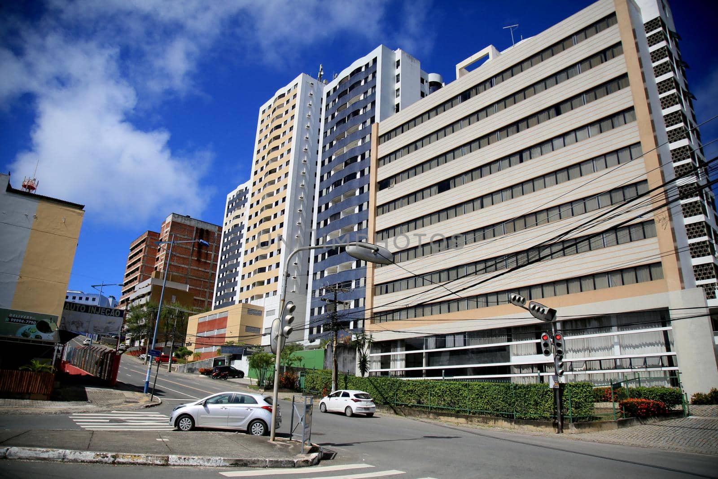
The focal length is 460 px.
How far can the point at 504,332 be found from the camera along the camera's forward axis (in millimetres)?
36562

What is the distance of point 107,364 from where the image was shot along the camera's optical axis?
33.2 m

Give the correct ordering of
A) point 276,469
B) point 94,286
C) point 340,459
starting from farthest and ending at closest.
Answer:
point 94,286 → point 340,459 → point 276,469

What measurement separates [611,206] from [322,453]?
28.2 m

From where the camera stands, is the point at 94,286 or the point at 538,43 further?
the point at 94,286

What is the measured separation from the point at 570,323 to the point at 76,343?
77.9 metres

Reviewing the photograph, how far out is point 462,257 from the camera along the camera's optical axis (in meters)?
40.6

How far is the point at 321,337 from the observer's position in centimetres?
6391

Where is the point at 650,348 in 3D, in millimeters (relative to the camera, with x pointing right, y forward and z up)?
(18340, 28625, -6823)

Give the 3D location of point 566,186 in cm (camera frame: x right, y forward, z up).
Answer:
(1592, 3488, 409)

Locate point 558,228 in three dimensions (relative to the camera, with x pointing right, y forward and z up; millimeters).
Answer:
(14968, 34188, 842)

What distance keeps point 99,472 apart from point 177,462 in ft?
5.08

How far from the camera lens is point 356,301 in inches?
2325

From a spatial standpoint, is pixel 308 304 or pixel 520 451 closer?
pixel 520 451

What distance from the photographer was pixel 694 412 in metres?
23.9

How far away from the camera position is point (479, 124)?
43.1m

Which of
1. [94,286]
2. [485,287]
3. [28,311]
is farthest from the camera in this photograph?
[94,286]

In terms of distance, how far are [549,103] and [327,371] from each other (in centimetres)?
2976

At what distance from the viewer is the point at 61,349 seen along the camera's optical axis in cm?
3469

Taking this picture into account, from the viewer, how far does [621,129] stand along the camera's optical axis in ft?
107

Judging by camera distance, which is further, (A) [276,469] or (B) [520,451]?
(B) [520,451]

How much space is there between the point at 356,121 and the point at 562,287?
43.3m

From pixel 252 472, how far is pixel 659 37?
51.7m
